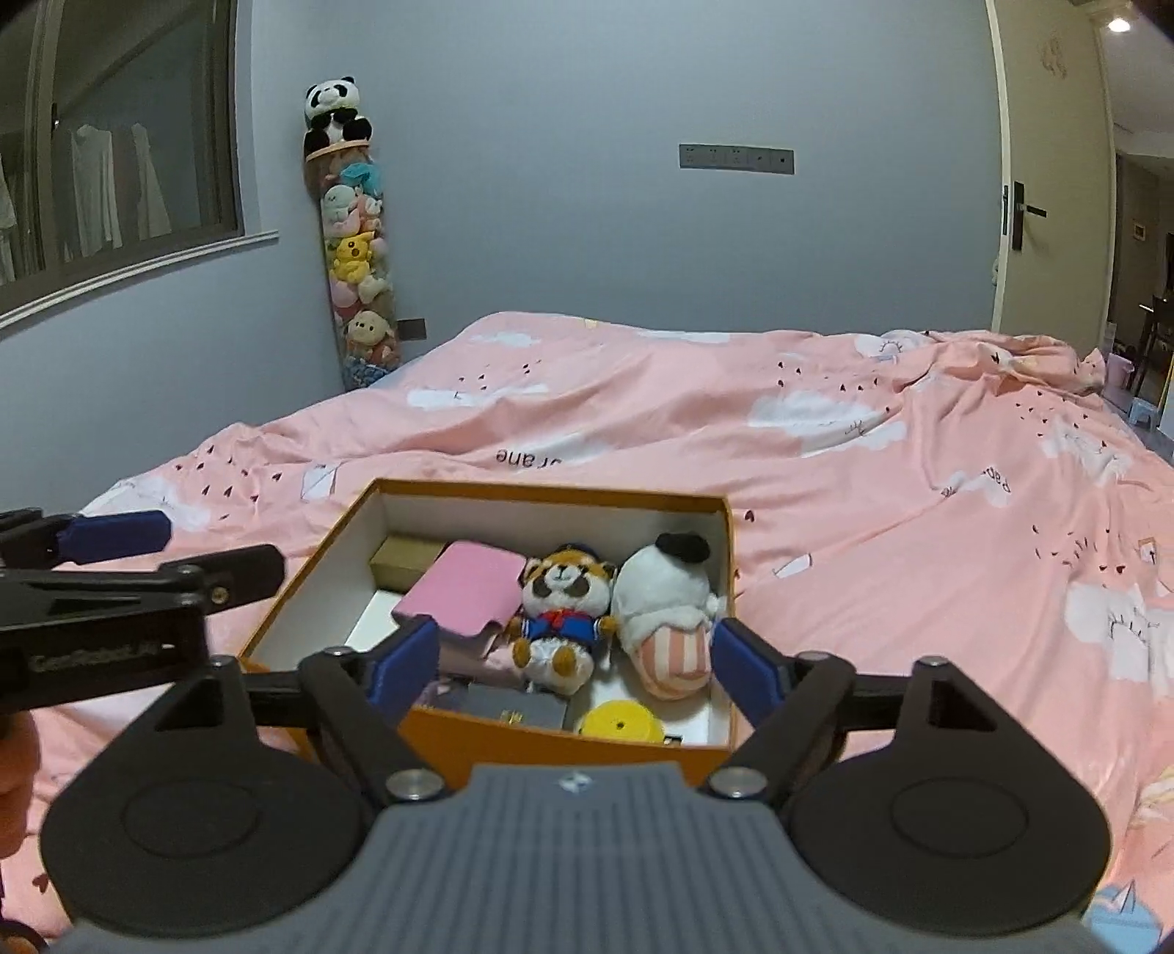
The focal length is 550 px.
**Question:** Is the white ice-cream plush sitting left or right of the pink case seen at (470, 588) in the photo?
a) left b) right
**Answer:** b)

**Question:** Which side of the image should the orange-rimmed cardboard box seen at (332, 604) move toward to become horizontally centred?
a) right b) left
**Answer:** a)

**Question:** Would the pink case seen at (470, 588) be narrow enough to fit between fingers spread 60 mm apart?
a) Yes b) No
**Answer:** b)

